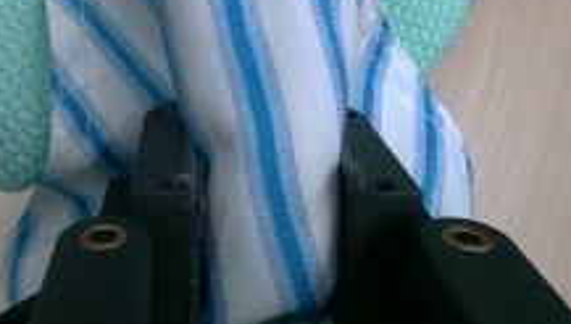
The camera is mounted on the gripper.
Measured from the camera, point (422, 262) is 7cm away.
The image puts point (156, 122) at a depth of 9cm.
Of point (88, 293) and point (180, 61), nearest the camera position is point (88, 293).
Ranking point (74, 19) and point (435, 256) by depth, the farther comes out as point (74, 19).
Point (306, 259) is at a depth of 8cm.
distance from point (435, 256) to point (88, 293) is roughly 4cm
